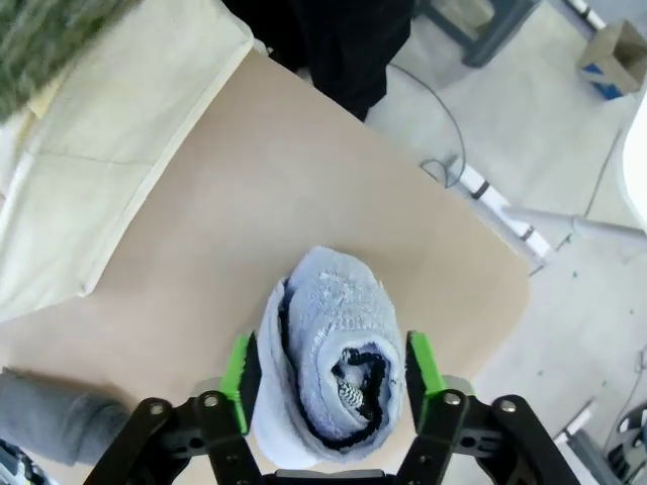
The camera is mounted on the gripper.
The estimated depth of the spot at pixel column 625, row 325 from the camera is 119.3 centimeters.
The depth of the spot at pixel column 587, row 253 is 115.2 centimeters.
In this image, the depth of the spot at pixel column 635, row 154 is roughly 26.6 centimeters.
The actual distance between the spot at pixel column 482, row 74 and the spot at pixel column 625, row 325 is close to 121.1 centimeters.
The range from the camera to the spot at pixel column 498, row 150 is 111.1 centimeters.
Between the spot at pixel column 482, row 74 and the spot at pixel column 464, row 298, the one closer to the camera is the spot at pixel column 464, row 298.
The distance from the camera to the spot at pixel column 125, row 416 is 28.7 centimeters.
